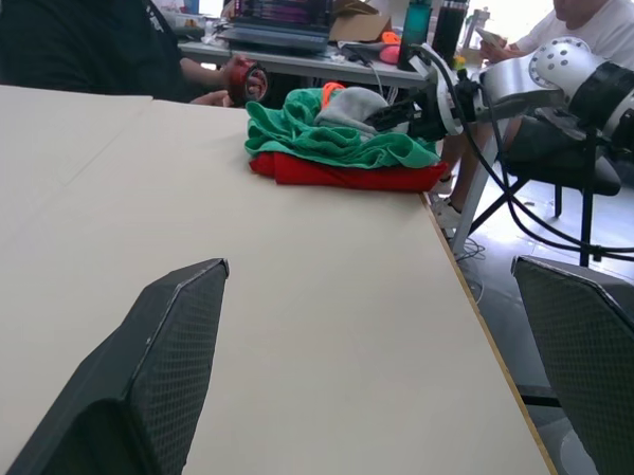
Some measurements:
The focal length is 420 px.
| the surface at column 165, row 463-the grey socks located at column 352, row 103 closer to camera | the surface at column 165, row 463 |
